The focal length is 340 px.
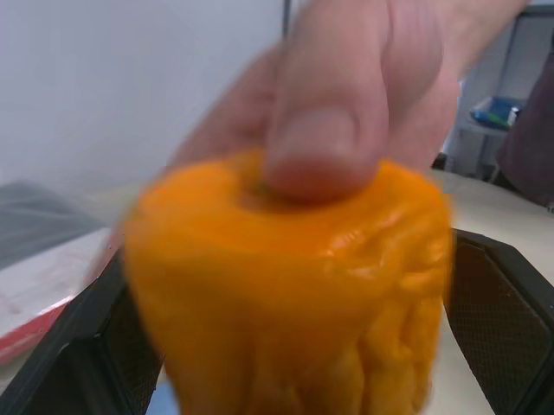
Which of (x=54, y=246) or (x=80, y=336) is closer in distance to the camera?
(x=80, y=336)

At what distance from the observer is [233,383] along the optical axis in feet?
0.19

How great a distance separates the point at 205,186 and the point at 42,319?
0.798 feet

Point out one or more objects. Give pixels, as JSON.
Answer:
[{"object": "fruit", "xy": [286, 294]}]

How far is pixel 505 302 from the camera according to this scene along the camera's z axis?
0.07 metres

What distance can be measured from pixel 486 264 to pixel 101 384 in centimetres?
8.0

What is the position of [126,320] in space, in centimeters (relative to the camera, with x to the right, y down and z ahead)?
(-2.9, 2.1, 6.5)

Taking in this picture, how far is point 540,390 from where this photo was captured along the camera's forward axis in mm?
61

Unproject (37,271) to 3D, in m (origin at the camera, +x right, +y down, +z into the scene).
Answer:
(-0.202, 0.053, 0.284)

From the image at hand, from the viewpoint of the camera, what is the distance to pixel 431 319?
64mm

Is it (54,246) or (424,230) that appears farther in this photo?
(54,246)

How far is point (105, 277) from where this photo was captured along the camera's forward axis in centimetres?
7.0

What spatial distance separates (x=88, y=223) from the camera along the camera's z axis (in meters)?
0.35

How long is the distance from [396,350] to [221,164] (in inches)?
1.92

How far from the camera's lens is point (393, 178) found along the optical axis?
0.07m

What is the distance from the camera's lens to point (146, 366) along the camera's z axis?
0.227 ft
